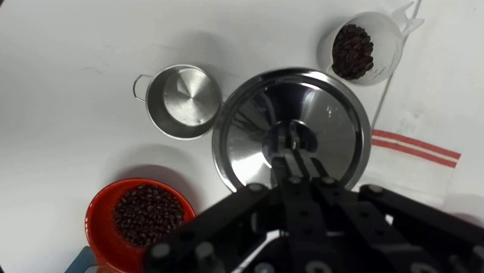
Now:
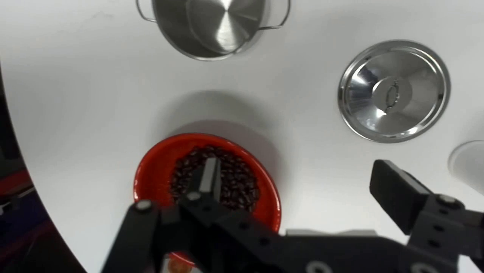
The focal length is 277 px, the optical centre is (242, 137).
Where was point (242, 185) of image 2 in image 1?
[172, 217]
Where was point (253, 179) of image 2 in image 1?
[182, 213]
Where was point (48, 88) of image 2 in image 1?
[16, 109]
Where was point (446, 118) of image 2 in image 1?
hidden
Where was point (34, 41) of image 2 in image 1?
[16, 69]
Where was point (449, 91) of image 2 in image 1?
hidden
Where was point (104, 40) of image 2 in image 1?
[85, 88]
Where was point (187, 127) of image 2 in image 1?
[137, 167]
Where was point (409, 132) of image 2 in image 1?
hidden
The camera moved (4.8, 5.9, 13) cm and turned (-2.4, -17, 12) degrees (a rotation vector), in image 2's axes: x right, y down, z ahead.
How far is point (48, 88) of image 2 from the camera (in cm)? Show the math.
Same point in image 1: (16, 109)
Lens distortion: small
With the camera's turn undone = (16, 109) rotated by (2.4, 17, -12) degrees = (127, 135)
Shift in x = 127 − 48 = 79 px
Pixels from centre = 127 − 242 = -115 px
Depth = (focal length × move right − pixels from centre × move ahead) / shift = (277 × 4.8 − (-115) × 13) / 79 = (1329.6 − (-1495)) / 79 = 2824.6 / 79 = 35.8 cm
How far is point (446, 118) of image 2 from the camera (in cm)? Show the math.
Same point in image 1: hidden, so can't triangulate
Depth ≈ 28.1 cm
